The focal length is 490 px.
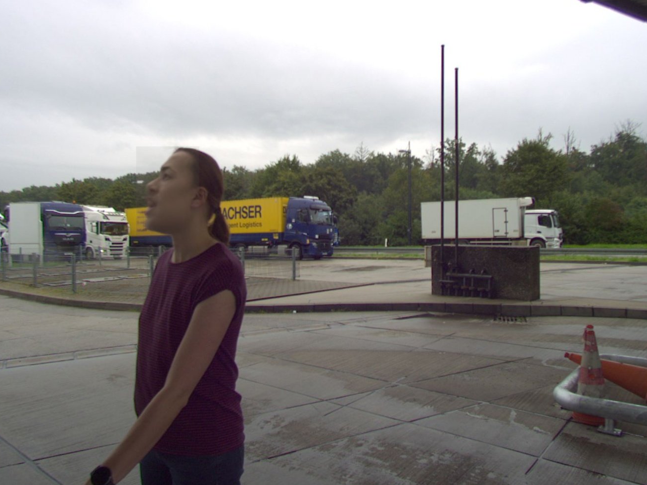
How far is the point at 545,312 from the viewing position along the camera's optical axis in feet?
29.0

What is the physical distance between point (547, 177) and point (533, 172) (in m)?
1.20

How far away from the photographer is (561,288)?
13104 millimetres

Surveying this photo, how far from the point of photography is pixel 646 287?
1313 cm

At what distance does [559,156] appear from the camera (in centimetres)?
4349

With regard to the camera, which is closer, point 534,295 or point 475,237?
point 534,295

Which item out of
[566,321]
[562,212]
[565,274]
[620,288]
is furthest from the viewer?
[562,212]

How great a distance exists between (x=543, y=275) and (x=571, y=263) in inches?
643

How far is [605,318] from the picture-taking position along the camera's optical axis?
8222 millimetres

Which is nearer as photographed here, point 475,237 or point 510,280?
point 510,280

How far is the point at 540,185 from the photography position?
41308mm

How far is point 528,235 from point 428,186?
14.7 metres

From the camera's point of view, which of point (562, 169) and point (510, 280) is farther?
point (562, 169)

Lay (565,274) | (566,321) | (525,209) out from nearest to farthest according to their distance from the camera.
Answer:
(566,321) → (565,274) → (525,209)

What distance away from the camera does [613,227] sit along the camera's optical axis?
134 feet

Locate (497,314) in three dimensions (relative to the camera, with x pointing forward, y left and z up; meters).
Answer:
(9.11, -3.22, -1.28)

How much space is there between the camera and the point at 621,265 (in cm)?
2213

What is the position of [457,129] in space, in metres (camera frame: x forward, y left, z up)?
(10.09, -2.77, 2.27)

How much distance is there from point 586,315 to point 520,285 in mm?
1339

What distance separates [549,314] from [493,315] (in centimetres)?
95

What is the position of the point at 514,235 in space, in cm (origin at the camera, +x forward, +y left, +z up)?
(3521, -1373, 50)

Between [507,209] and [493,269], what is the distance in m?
27.5

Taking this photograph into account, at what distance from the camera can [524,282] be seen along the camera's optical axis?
9.50m
